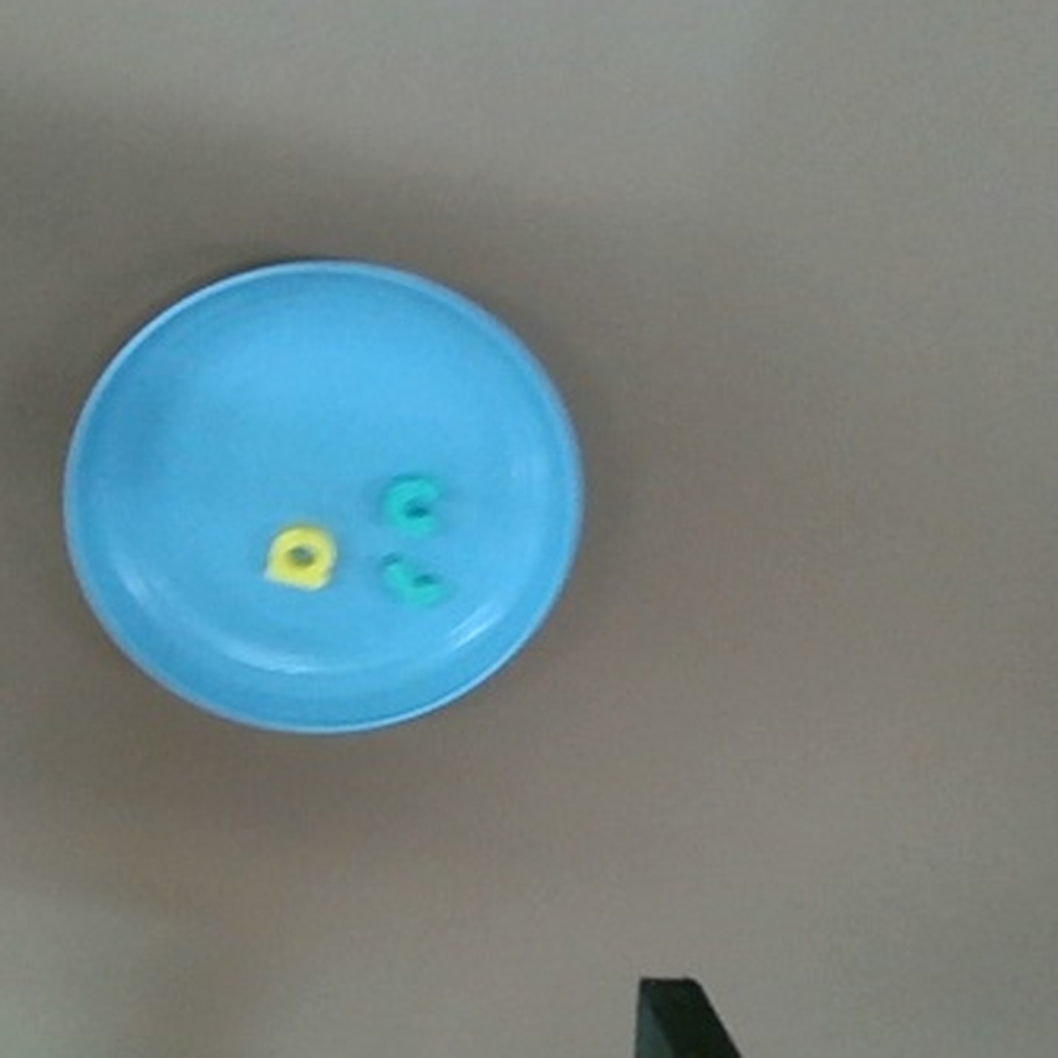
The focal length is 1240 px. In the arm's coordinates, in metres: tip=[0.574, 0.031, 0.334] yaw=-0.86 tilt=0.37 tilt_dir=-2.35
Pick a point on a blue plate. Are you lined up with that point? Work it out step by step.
Blue plate: at (322, 478)
Spot straight below the gripper: (297, 314)
Gap right in the picture: about 0.008 m
Gap up in the picture: about -0.067 m
Picture right, in the arm's axes = (cos(yaw), sin(yaw)) = (cos(-0.86), sin(-0.86)) = (0.652, -0.758)
Picture up, in the arm's axes = (-sin(yaw), cos(yaw)) = (0.758, 0.652)
Move = gap right * picture right + gap up * picture up = 0.008 * (0.652, -0.758) + (-0.067) * (0.758, 0.652) = (-0.046, -0.050) m
Goal = tip + move = (0.574, 0.031) + (-0.046, -0.050) = (0.528, -0.019) m
Distance to move = sqrt((-0.046)^2 + (-0.050)^2) = 0.068 m
Lined up (within 0.02 m)? 0.068 >= 0.02, so no
